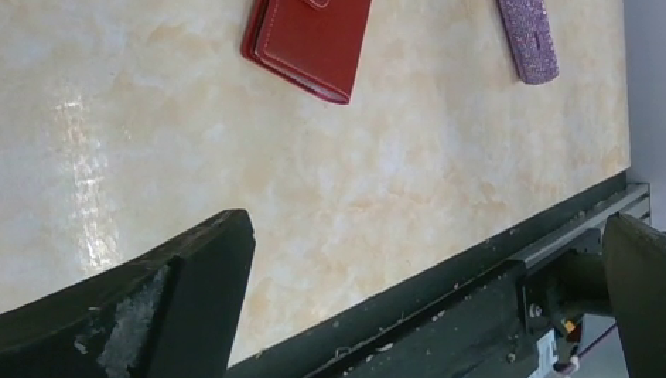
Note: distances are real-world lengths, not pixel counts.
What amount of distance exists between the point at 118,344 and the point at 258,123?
0.267 meters

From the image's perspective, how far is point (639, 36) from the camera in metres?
0.802

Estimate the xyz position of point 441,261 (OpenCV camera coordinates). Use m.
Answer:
(0.088, 0.057, 0.486)

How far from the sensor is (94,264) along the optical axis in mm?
294

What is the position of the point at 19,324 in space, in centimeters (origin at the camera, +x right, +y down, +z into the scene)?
(-4.0, 1.7, 8.7)

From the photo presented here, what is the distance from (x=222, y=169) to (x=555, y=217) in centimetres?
44.6

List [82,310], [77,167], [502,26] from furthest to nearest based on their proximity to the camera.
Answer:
[502,26] > [77,167] > [82,310]

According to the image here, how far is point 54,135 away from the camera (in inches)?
10.98

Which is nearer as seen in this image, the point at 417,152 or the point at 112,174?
the point at 112,174

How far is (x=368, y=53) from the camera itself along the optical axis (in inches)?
16.28

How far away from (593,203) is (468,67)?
349mm

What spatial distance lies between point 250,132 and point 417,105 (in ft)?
0.505

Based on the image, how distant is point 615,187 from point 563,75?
0.807ft

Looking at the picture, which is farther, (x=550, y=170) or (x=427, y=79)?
(x=550, y=170)

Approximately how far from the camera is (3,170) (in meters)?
0.266

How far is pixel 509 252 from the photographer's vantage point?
1.954ft

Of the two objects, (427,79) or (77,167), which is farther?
(427,79)

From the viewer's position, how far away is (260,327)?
14.28 inches

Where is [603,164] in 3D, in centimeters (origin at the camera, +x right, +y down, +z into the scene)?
(33.7, -2.9, 72.4)

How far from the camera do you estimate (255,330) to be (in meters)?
0.359

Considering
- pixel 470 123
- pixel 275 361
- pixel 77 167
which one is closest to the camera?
pixel 77 167

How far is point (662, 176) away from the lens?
2.712ft

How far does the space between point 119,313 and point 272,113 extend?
272mm
